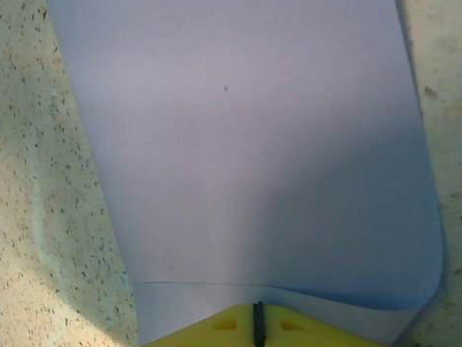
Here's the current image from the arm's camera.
With 2 inches more along my pointing direction, would I still be short of the paper seen at (240, 73)? True or false?
False.
You're looking through the wrist camera. How would you move to aim straight at the paper seen at (240, 73)? Answer in inches. Roughly is fine.
0 left, 2 up
